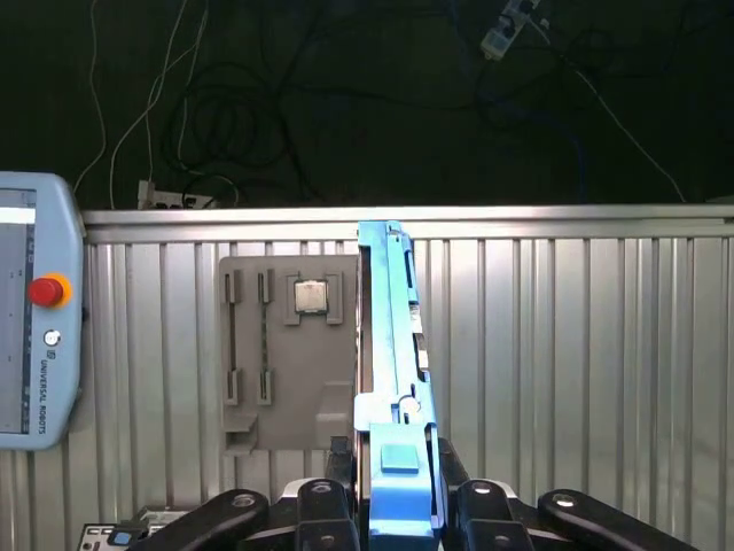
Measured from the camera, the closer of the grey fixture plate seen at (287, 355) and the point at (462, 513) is the point at (462, 513).
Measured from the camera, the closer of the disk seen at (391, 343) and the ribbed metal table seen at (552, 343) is the disk.
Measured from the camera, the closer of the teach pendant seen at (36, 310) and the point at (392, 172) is the teach pendant seen at (36, 310).
